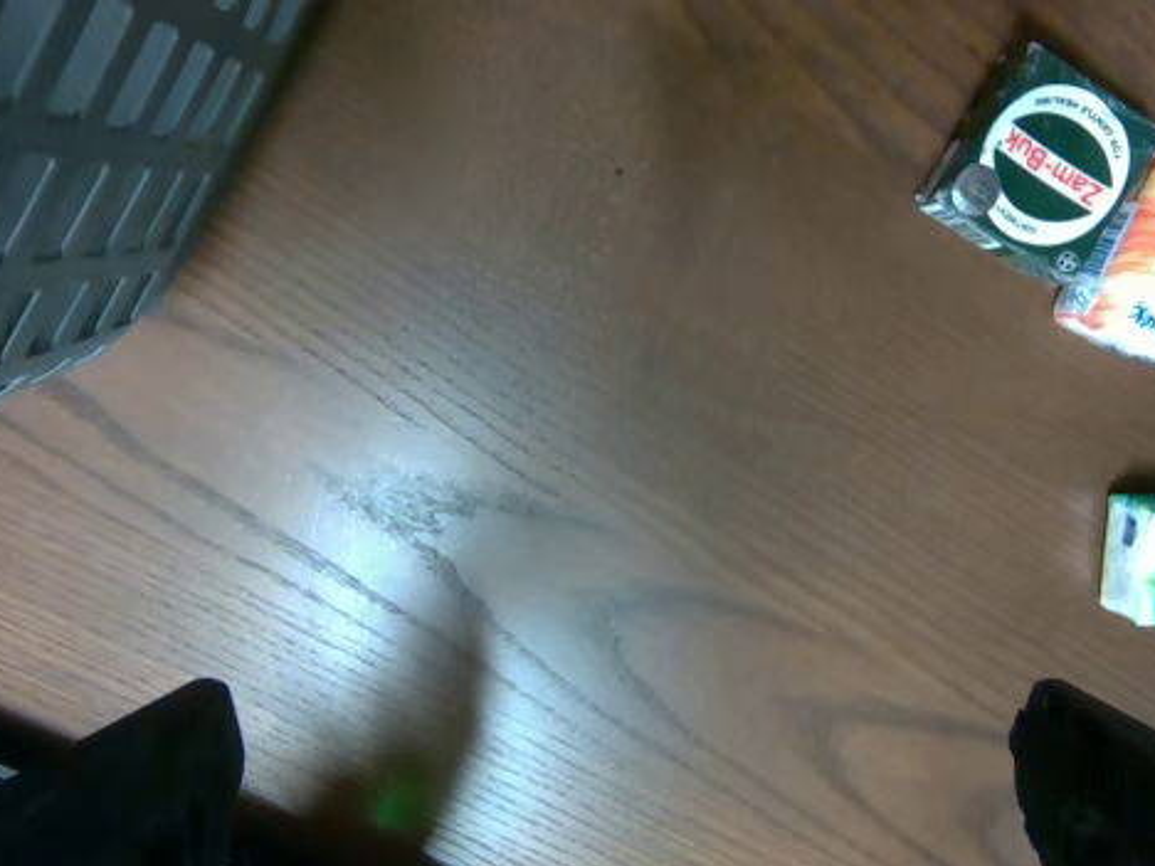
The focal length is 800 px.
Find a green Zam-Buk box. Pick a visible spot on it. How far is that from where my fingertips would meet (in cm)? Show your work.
Where the fingertips would meet: pixel (612, 729), depth: about 9.5 cm
Green Zam-Buk box: pixel (1050, 151), depth: about 28.7 cm
Forward = object depth - fingertip depth = 28.7 - 9.5 = 19.2 cm
Right of the fingertips: about 15.6 cm
Down from the fingertips: about -14.0 cm
Total distance = sqrt(forward^2 + right^2 + down^2) = sqrt(19.2^2 + 15.6^2 + (-14.0)^2) = 28.4 cm
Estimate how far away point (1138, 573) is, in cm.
32.4
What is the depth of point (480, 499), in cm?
33.4
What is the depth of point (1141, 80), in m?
0.305
